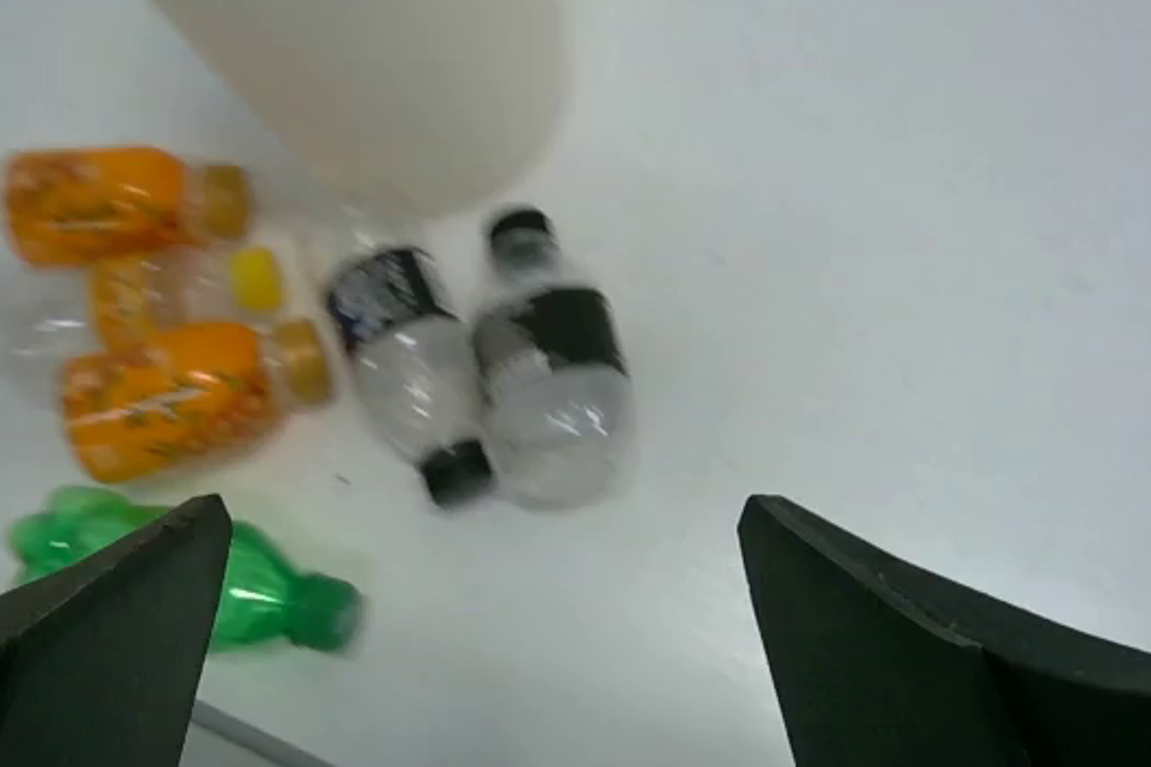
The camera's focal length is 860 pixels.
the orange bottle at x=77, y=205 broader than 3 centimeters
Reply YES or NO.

YES

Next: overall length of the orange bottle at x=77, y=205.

11.9 centimeters

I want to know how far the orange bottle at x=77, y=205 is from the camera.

42.5 centimeters

